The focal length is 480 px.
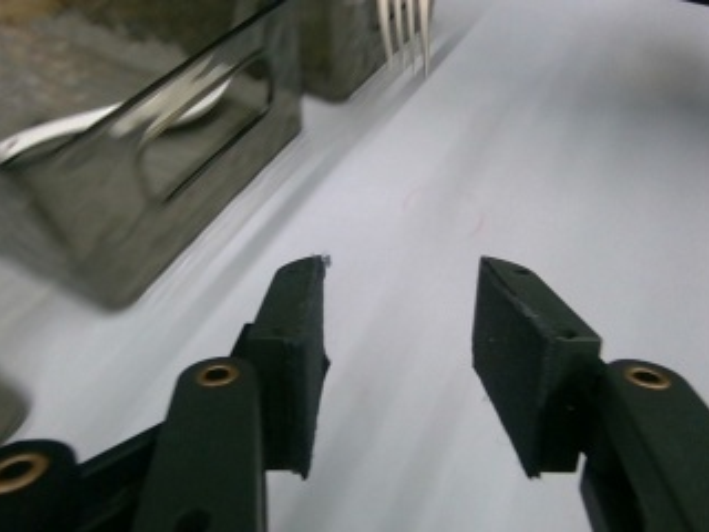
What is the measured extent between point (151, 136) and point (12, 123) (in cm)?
16.0

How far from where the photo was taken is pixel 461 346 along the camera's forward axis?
0.194 metres

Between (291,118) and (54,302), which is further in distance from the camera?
(291,118)

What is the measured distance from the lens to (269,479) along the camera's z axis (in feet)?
0.523

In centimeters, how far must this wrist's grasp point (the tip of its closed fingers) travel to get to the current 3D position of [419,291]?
9.8

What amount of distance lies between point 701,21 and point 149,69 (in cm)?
42.7

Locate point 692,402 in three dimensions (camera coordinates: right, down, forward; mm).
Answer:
(45, 18, 63)

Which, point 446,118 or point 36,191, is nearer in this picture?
point 36,191

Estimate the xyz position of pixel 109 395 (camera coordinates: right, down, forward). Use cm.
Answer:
(-8.9, 4.7, 17.5)

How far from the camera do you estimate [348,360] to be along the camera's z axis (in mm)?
188

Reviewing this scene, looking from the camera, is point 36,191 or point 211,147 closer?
point 36,191

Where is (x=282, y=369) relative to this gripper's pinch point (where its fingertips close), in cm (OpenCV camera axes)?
(-2.2, 0.8, -3.9)

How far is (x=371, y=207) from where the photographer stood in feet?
0.789

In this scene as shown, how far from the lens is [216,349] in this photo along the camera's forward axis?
0.188 meters

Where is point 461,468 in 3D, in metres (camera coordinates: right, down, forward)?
(0.037, 0.069, 0.164)

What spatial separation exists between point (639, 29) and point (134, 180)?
39.3cm

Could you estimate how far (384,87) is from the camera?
308mm

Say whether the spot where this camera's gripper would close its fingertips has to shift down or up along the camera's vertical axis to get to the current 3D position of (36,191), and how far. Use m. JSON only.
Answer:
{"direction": "up", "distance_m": 0.030}

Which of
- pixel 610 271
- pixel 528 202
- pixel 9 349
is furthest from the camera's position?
pixel 528 202

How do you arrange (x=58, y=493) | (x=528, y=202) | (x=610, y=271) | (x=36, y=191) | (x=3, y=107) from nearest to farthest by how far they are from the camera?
(x=58, y=493), (x=36, y=191), (x=610, y=271), (x=528, y=202), (x=3, y=107)

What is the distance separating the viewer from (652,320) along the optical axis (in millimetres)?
205

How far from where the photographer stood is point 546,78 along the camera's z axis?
0.322 metres

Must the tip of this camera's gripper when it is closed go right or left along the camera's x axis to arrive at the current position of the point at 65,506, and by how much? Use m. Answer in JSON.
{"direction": "left", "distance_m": 0.042}

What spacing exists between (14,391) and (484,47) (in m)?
0.341

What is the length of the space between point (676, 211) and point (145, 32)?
1.130 ft

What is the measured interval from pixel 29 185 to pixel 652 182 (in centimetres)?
28.6

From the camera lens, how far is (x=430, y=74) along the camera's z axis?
12.58 inches
